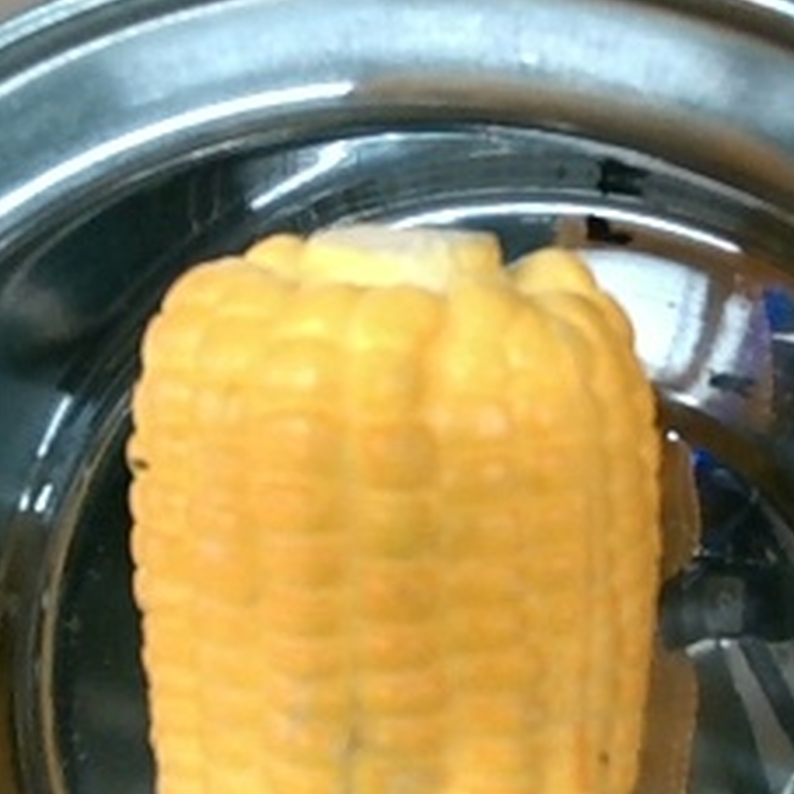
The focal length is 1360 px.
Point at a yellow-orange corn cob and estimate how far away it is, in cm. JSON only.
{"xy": [393, 424], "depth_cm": 10.5}
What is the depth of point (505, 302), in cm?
11.3
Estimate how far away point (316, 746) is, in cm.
11.1
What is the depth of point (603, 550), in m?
0.12
